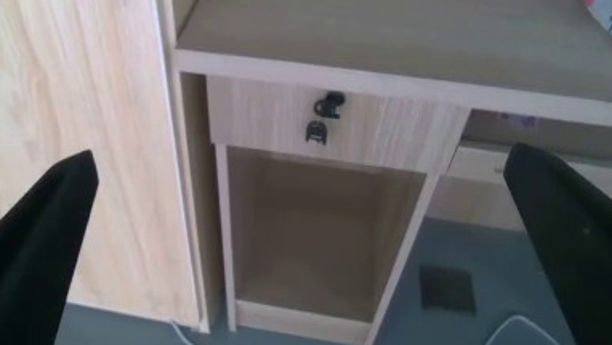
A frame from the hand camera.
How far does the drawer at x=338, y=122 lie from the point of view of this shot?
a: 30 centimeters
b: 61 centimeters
b
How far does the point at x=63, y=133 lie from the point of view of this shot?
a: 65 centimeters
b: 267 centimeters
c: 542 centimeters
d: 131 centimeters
a
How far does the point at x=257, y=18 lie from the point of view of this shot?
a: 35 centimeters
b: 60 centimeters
b
